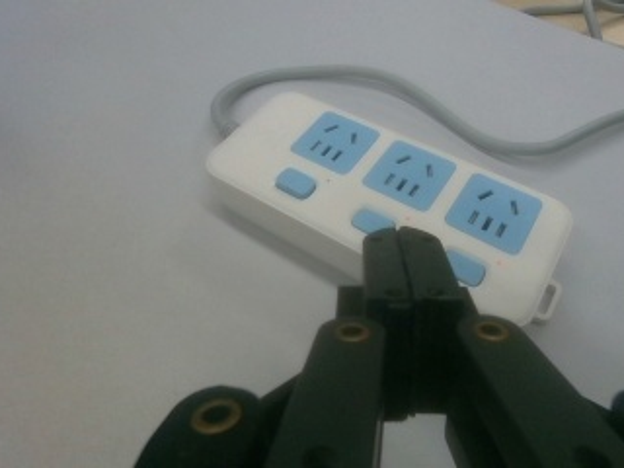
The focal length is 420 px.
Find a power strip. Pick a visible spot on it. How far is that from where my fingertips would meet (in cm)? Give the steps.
Where the fingertips would meet: pixel (393, 266), depth ≈ 11.2 cm
Power strip: pixel (387, 207), depth ≈ 18.8 cm
Ahead = object depth - fingertip depth = 18.8 - 11.2 = 7.6 cm
Right of the fingertips ≈ 0.3 cm
Down from the fingertips ≈ -2.0 cm
Distance = √(ahead² + right² + down²) = √(7.6² + 0.3² + (-2.0)²) = 7.9 cm
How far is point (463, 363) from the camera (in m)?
0.07
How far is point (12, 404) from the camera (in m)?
0.17
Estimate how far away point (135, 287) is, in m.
0.20
